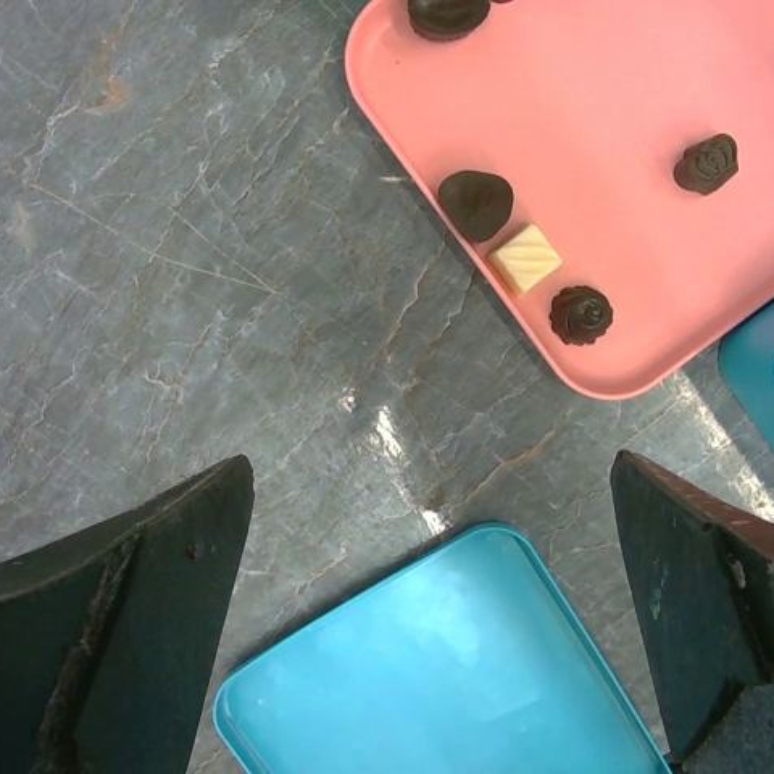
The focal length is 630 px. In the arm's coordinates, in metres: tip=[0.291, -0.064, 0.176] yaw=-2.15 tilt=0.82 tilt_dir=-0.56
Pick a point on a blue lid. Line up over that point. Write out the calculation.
Blue lid: at (458, 668)
Where the gripper would land: (442, 405)
Gap right in the picture ~ 0.008 m
Gap up in the picture ~ -0.137 m
Picture right, in the arm's axes = (cos(yaw), sin(yaw)) = (cos(-2.15), sin(-2.15)) = (-0.547, -0.837)
Picture up, in the arm's axes = (-sin(yaw), cos(yaw)) = (0.837, -0.547)
Move = gap right * picture right + gap up * picture up = 0.008 * (-0.547, -0.837) + (-0.137) * (0.837, -0.547) = (-0.119, 0.068) m
Target = tip + move = (0.291, -0.064) + (-0.119, 0.068) = (0.172, 0.004) m
Length of the move = sqrt((-0.119)**2 + 0.068**2) = 0.137 m
Lined up before moving (within 0.02 m)? 0.137 >= 0.02, so no
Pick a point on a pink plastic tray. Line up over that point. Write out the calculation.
Pink plastic tray: at (570, 97)
Where the gripper would land: (442, 405)
Gap right in the picture ~ 0.061 m
Gap up in the picture ~ 0.148 m
Picture right, in the arm's axes = (cos(yaw), sin(yaw)) = (cos(-2.15), sin(-2.15)) = (-0.547, -0.837)
Picture up, in the arm's axes = (-sin(yaw), cos(yaw)) = (0.837, -0.547)
Move = gap right * picture right + gap up * picture up = 0.061 * (-0.547, -0.837) + 0.148 * (0.837, -0.547) = (0.091, -0.132) m
Target = tip + move = (0.291, -0.064) + (0.091, -0.132) = (0.382, -0.196) m
Length of the move = sqrt(0.091**2 + (-0.132)**2) = 0.160 m
Lined up before moving (within 0.02 m)? 0.160 >= 0.02, so no
